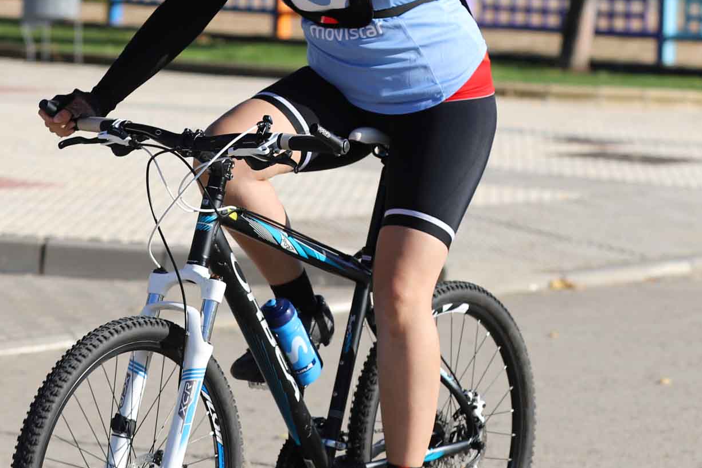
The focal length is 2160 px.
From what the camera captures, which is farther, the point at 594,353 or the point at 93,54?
the point at 93,54

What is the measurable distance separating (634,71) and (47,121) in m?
16.6

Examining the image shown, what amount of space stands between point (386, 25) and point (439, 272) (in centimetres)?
53

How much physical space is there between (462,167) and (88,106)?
80cm

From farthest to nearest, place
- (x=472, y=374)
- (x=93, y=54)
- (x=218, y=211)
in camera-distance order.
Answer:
(x=93, y=54)
(x=472, y=374)
(x=218, y=211)

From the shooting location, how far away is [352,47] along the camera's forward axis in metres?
4.56

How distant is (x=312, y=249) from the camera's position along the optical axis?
180 inches

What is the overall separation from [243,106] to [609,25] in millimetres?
16699

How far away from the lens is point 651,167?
12918 millimetres

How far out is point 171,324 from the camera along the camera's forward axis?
14.0 ft

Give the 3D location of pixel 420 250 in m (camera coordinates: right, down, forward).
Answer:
(0.14, 0.03, 4.50)

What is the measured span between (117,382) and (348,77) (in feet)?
2.86

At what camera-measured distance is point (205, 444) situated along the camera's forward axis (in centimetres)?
439

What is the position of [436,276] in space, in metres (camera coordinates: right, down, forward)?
(0.18, 0.09, 4.57)

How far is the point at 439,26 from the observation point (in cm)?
458

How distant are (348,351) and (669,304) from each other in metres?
4.48

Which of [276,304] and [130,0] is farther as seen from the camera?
[130,0]

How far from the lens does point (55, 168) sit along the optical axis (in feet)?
38.0

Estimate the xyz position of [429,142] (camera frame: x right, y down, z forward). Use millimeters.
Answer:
(165, -192, 4553)

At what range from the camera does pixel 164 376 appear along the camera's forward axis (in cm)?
430

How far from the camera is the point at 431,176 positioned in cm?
452

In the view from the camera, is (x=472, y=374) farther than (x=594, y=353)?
No

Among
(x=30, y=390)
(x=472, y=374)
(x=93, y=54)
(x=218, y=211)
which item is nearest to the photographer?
(x=218, y=211)
